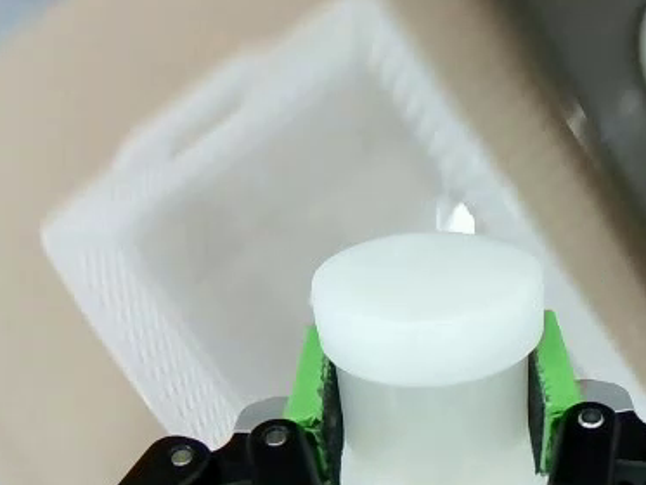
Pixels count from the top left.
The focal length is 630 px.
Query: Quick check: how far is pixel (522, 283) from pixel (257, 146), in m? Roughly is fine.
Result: 0.27 m
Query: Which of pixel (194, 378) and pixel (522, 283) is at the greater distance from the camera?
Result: pixel (194, 378)
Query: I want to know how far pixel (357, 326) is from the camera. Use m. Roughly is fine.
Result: 0.12 m
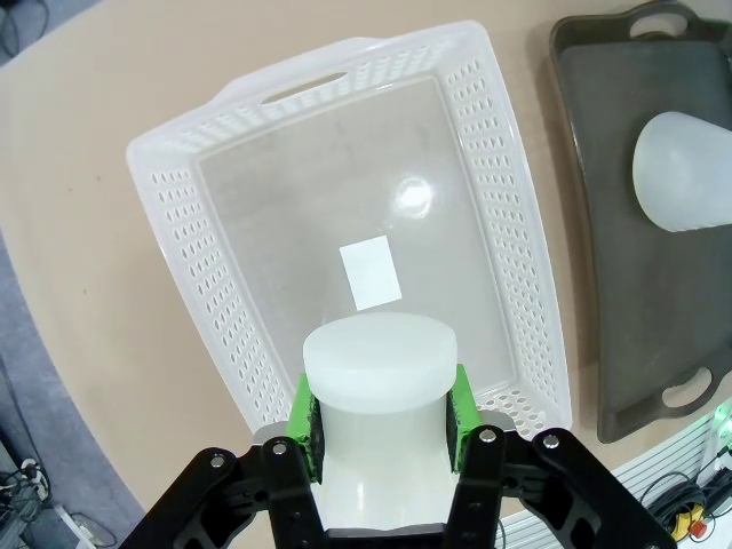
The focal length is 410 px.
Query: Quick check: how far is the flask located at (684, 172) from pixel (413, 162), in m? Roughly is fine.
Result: 0.21 m
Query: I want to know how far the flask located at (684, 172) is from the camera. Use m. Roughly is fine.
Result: 0.24 m
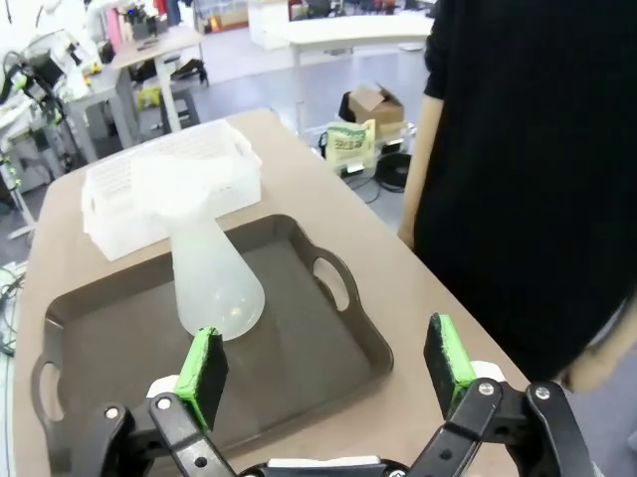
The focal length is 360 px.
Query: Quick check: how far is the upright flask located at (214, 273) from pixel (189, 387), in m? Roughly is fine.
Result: 0.26 m
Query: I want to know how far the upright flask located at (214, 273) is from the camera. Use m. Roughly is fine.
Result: 0.35 m
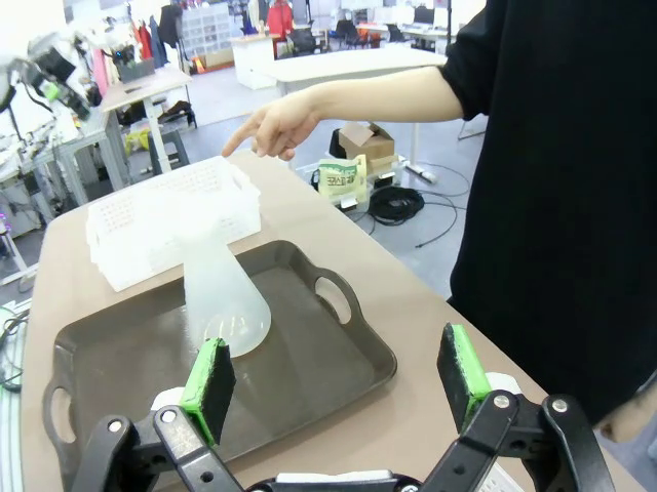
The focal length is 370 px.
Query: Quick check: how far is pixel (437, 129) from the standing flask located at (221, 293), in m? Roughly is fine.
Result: 3.57 m
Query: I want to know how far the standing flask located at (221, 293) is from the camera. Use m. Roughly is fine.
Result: 0.38 m
